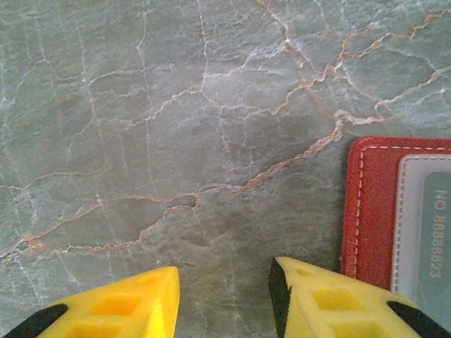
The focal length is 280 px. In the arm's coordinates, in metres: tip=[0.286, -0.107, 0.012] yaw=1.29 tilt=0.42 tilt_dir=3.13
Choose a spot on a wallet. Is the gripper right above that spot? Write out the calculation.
Wallet: at (397, 235)
Spot straight below the gripper: (226, 268)
Offset right in the image ≈ 0.053 m
Offset up in the image ≈ 0.014 m
Image right, in the arm's axes = (cos(yaw), sin(yaw)) = (cos(1.29), sin(1.29)) = (0.277, 0.961)
Image up, in the arm's axes = (-sin(yaw), cos(yaw)) = (-0.961, 0.277)
Move = offset right * image right + offset up * image up = 0.053 * (0.277, 0.961) + 0.014 * (-0.961, 0.277) = (0.001, 0.055) m
New position = tip + move = (0.286, -0.107) + (0.001, 0.055) = (0.287, -0.052) m
Distance to move = sqrt(0.001^2 + 0.055^2) = 0.055 m
Lined up (within 0.02 m)? 0.055 >= 0.02, so no
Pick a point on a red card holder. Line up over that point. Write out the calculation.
Red card holder: at (375, 155)
Spot straight below the gripper: (226, 268)
Offset right in the image ≈ 0.046 m
Offset up in the image ≈ 0.039 m
Image right, in the arm's axes = (cos(yaw), sin(yaw)) = (cos(1.29), sin(1.29)) = (0.277, 0.961)
Image up, in the arm's axes = (-sin(yaw), cos(yaw)) = (-0.961, 0.277)
Move = offset right * image right + offset up * image up = 0.046 * (0.277, 0.961) + 0.039 * (-0.961, 0.277) = (-0.025, 0.055) m
New position = tip + move = (0.286, -0.107) + (-0.025, 0.055) = (0.261, -0.052) m
Distance to move = sqrt((-0.025)^2 + 0.055^2) = 0.060 m
Lined up before moving (within 0.02 m)? 0.060 >= 0.02, so no
